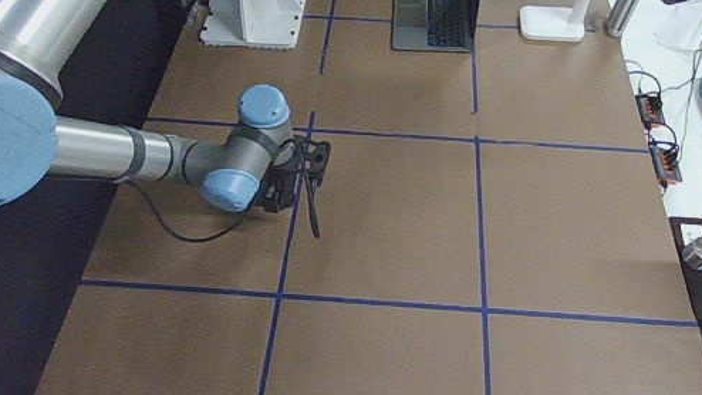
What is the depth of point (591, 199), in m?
1.150
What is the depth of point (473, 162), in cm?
120.0
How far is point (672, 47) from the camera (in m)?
1.566
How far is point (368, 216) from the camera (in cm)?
112.1
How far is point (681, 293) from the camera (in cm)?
103.1
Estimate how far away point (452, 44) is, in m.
1.411
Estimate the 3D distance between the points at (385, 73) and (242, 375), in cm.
78.1
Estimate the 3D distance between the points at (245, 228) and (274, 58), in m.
0.495
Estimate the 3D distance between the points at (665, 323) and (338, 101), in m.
0.844
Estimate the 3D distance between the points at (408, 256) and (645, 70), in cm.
93.4
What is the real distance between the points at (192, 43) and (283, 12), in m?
0.260
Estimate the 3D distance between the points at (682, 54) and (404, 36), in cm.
84.0
